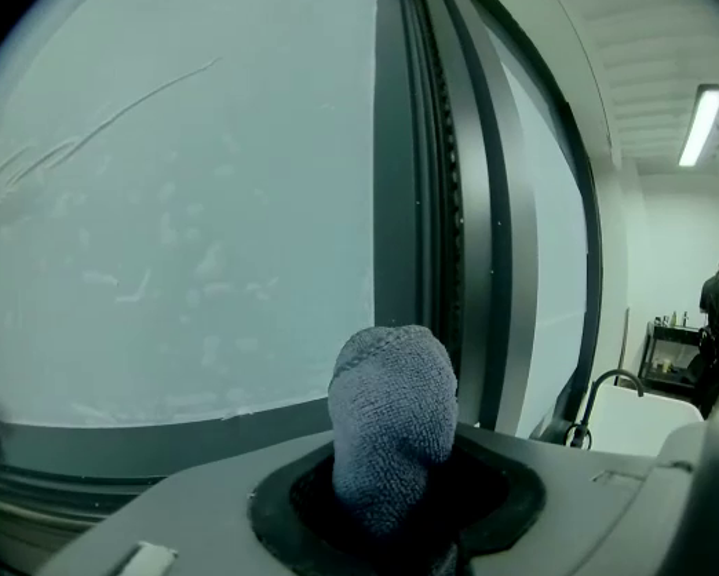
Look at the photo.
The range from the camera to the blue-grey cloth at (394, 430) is 55 mm.
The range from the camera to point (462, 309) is 106 mm.
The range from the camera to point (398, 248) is 146 mm.
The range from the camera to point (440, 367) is 65 mm.
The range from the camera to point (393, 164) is 149 mm.
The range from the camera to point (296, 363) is 145 mm.
